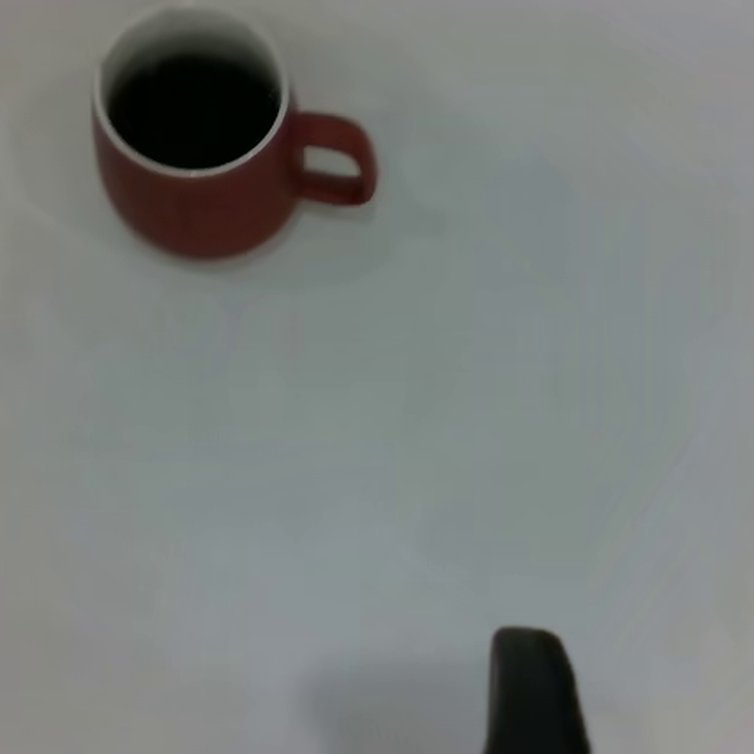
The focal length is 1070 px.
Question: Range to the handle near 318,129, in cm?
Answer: ~47.9 cm

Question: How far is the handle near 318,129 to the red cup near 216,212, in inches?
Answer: ~2.3 in

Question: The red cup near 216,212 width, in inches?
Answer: ~4.3 in

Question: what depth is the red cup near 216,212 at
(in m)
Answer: ~0.472 m

